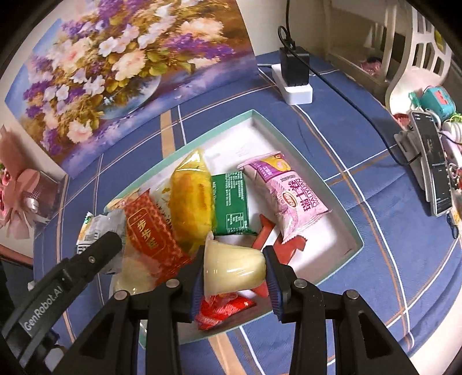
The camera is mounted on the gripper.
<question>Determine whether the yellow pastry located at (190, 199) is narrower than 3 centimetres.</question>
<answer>no</answer>
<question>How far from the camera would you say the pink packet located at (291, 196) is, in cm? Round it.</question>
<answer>Maybe 17 centimetres.</answer>
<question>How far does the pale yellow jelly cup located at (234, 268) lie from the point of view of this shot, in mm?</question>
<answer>Around 100 millimetres.</answer>
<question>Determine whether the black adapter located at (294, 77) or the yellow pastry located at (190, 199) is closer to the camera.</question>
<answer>The yellow pastry is closer.</answer>
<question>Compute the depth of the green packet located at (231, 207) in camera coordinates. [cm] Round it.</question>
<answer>Around 19 centimetres.</answer>
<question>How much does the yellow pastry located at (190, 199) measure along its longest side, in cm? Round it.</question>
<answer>That's around 11 centimetres.</answer>
